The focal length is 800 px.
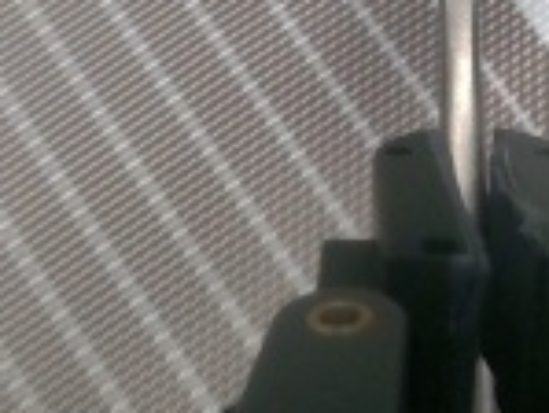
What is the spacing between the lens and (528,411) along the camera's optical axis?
8.0cm

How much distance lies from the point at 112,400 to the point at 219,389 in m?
0.018

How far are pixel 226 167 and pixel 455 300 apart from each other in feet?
0.232

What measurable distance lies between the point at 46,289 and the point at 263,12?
0.062 meters

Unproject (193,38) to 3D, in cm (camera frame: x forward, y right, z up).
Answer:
(15.0, -1.4, 3.0)

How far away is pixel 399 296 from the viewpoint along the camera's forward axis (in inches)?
3.23

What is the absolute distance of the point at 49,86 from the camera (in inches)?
5.93

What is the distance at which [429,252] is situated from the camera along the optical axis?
0.266 feet

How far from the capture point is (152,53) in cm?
15.0

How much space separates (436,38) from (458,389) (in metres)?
0.080

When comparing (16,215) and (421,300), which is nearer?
(421,300)

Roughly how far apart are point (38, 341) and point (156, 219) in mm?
28

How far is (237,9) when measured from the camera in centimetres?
15.0

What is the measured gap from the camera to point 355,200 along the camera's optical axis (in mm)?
140

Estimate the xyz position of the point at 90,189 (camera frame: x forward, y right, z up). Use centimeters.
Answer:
(14.6, -3.1, 0.3)

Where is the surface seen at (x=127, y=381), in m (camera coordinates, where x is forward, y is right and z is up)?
(0.137, -0.024, -0.030)

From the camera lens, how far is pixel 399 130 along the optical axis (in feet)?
0.465

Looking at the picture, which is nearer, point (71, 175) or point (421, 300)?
point (421, 300)

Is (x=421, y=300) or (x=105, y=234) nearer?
(x=421, y=300)

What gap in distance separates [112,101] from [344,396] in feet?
0.315

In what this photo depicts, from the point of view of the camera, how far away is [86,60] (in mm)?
151
